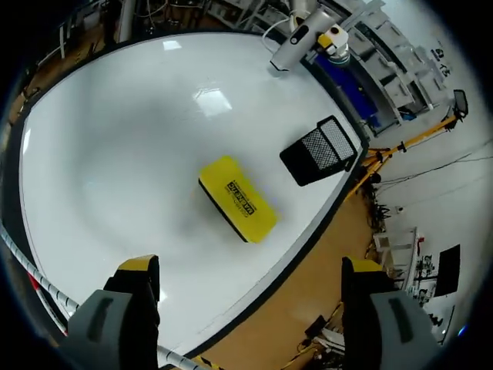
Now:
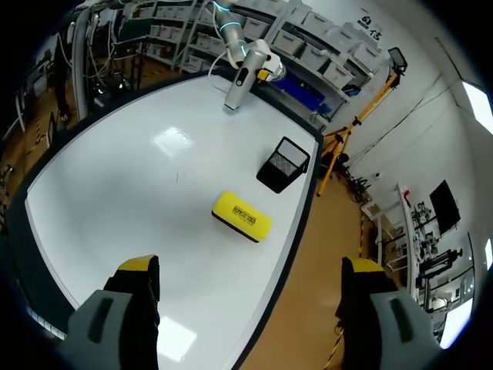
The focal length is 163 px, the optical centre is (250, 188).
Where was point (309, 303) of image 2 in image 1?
[284, 310]
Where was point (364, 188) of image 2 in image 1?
[383, 217]
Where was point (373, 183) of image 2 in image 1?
[394, 215]
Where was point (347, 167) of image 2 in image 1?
[375, 189]
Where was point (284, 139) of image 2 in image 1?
[332, 118]
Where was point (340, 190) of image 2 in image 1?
[360, 209]
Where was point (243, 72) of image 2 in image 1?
[301, 30]
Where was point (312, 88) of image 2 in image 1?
[368, 97]
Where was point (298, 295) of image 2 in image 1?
[277, 298]
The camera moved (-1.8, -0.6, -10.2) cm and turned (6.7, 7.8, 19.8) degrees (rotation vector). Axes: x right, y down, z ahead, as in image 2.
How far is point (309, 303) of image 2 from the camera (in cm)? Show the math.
In image 1: (284, 310)
Lens distortion: too large to triangulate
Depth: about 103.7 cm
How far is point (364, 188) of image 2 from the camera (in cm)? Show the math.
In image 1: (383, 217)
Lens distortion: too large to triangulate
Depth: about 235.8 cm
